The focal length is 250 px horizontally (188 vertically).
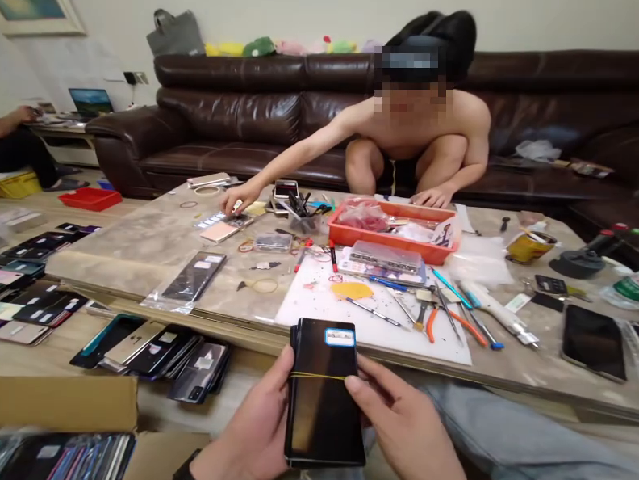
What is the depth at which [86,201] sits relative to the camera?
137.2 cm

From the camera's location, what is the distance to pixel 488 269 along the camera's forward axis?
592 mm

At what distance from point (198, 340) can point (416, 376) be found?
57.3cm

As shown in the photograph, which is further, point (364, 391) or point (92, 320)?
point (92, 320)

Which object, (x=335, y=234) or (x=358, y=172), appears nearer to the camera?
(x=335, y=234)

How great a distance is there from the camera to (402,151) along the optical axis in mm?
1007

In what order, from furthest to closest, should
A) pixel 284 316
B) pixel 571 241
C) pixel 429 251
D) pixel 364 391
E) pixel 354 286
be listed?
pixel 571 241
pixel 429 251
pixel 354 286
pixel 284 316
pixel 364 391

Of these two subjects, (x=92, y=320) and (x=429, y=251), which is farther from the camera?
(x=92, y=320)

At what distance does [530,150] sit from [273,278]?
162.9cm

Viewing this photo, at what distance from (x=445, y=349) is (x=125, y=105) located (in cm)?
256.7

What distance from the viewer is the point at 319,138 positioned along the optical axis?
781 mm

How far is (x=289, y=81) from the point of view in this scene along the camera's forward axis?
1369 mm

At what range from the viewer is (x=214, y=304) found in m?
0.475

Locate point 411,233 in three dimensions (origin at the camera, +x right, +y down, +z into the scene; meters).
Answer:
(0.238, -0.019, 0.689)

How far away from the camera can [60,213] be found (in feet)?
4.475

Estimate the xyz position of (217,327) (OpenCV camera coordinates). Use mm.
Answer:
(-266, 302, 615)

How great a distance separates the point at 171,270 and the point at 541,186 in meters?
1.474

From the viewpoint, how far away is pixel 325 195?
0.912 meters

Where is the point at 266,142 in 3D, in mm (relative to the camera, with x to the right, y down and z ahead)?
(-343, -808, 1601)

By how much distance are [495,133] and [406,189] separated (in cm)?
75.9

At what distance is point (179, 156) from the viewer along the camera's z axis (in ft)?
4.470

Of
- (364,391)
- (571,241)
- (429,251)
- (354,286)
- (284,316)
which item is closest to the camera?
(364,391)

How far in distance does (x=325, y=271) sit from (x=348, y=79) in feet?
4.478
